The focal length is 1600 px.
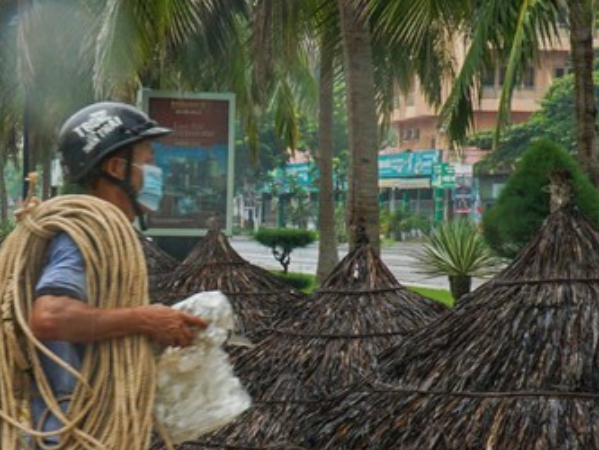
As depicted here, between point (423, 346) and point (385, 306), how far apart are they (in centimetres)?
194

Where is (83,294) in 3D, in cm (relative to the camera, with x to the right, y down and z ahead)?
(-58, 19, 428)

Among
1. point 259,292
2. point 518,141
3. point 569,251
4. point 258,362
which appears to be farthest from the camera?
point 518,141

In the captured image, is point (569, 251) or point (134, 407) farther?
point (569, 251)

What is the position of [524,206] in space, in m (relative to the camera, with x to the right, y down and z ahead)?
(2.99, -0.25, 21.33)

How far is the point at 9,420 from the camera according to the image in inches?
168

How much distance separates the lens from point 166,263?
46.7 ft

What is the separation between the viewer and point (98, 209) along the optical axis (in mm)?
4370

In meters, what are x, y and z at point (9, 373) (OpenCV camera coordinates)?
(-0.80, 0.41, 4.36)

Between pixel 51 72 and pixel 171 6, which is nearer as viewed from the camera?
pixel 171 6

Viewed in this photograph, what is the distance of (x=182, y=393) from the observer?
14.9 ft

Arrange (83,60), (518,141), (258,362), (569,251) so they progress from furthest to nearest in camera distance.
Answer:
(518,141) → (83,60) → (258,362) → (569,251)

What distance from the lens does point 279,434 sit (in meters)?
8.82

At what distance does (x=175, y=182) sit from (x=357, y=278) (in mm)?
10193

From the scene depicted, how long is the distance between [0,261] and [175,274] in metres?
7.19

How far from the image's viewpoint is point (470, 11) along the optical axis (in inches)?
511

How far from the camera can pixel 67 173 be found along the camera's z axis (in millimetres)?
4602

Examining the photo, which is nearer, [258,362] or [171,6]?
[258,362]

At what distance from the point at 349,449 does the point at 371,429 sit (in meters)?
0.13

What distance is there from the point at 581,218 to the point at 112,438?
3.62m

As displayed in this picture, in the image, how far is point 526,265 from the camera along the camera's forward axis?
7.37 metres

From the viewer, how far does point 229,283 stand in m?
11.5

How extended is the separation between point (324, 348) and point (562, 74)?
228 ft
